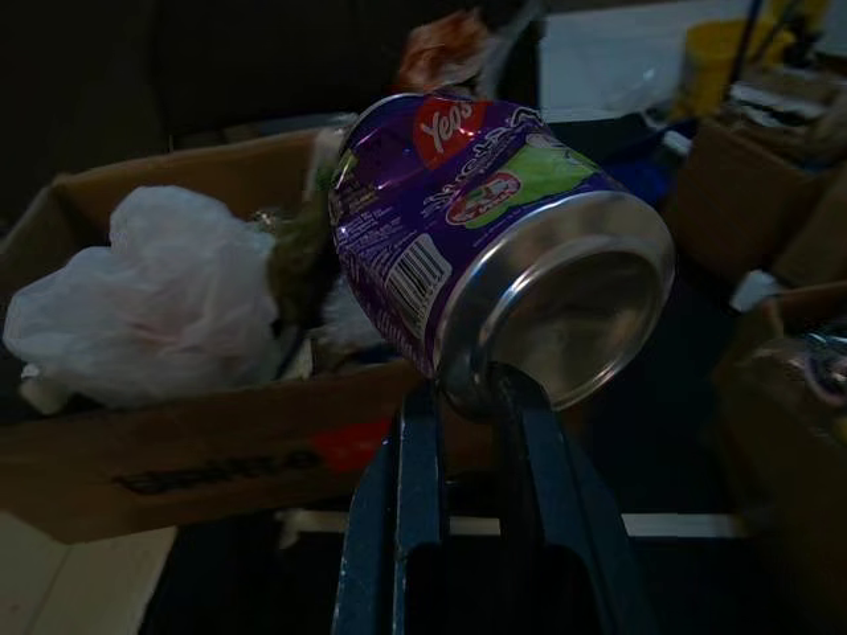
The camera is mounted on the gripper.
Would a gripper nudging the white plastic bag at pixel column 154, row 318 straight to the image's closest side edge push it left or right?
left
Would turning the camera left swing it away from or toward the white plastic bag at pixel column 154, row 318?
toward
